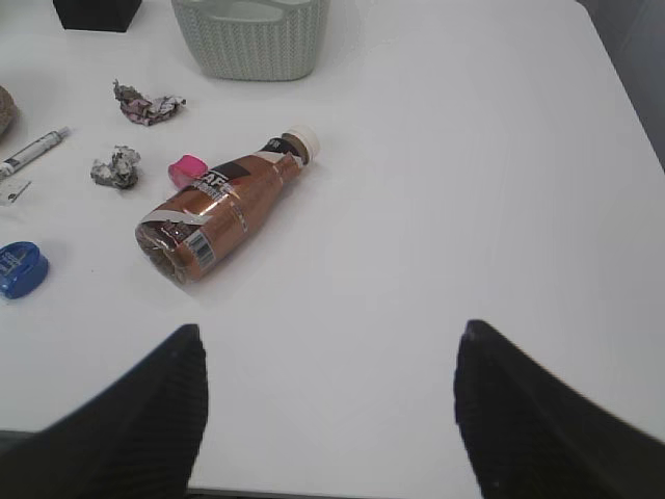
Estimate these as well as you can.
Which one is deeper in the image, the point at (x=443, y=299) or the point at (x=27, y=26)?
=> the point at (x=27, y=26)
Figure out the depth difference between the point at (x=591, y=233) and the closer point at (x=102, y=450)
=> 0.356 m
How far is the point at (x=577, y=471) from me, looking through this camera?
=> 0.067 m
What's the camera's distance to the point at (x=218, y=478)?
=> 0.307 m
